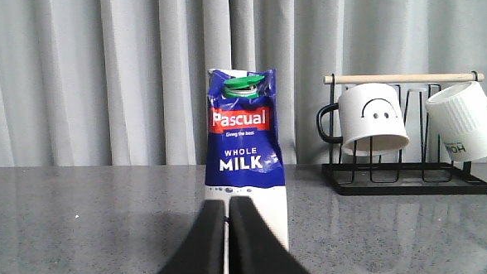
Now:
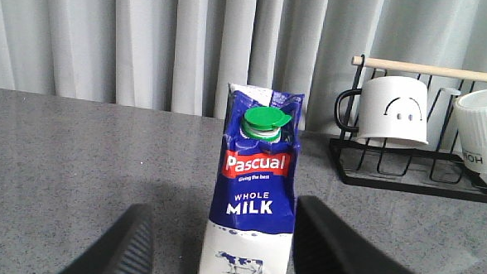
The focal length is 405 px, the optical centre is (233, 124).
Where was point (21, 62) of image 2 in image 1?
[20, 140]
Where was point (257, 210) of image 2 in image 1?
[249, 166]
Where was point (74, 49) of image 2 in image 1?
[70, 118]
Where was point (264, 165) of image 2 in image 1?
[247, 121]
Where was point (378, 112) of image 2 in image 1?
[356, 115]
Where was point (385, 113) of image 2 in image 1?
[362, 116]
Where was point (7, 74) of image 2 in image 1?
[7, 155]
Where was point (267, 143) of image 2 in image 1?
[246, 99]
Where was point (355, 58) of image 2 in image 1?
[326, 77]
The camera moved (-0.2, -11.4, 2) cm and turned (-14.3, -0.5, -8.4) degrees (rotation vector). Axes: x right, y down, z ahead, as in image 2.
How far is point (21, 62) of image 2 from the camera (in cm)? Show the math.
Match in image 1: (20, 140)
Lens distortion: small
Corrected for the turn = (20, 140) rotated by (14.3, 0.5, 8.4) degrees = (25, 6)
Disparity in y = 6 - 62 = -56 px
Pixels from centre = 6 - 124 = -118 px
Depth = (focal length * move down - pixels from centre * move ahead) / disparity = (405 * (-11.4) - (-118) * 2) / (-56) = (-4617 - (-236)) / (-56) = -4381 / (-56) = 78.2 cm
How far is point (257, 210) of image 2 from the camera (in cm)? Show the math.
Match in image 1: (249, 166)
Lens distortion: small
Corrected for the turn = (249, 166) rotated by (14.3, 0.5, 8.4) degrees = (254, 67)
Disparity in y = 67 - 210 = -143 px
Pixels from centre = 67 - 124 = -57 px
Depth = (focal length * move down - pixels from centre * move ahead) / disparity = (405 * (-11.4) - (-57) * 2) / (-143) = (-4617 - (-114)) / (-143) = -4503 / (-143) = 31.5 cm
